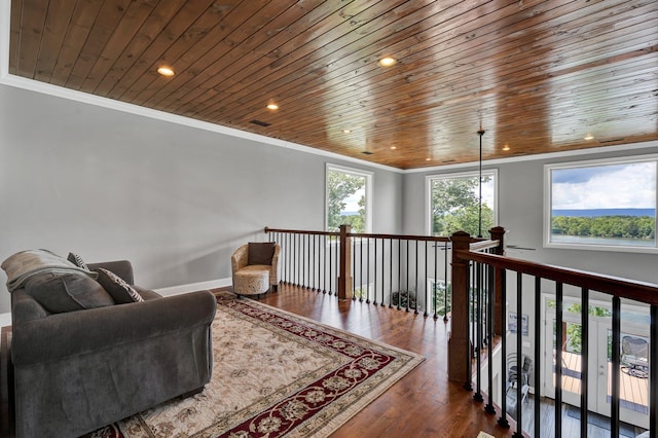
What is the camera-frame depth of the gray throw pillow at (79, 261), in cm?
275.4
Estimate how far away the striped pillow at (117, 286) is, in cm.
201.0
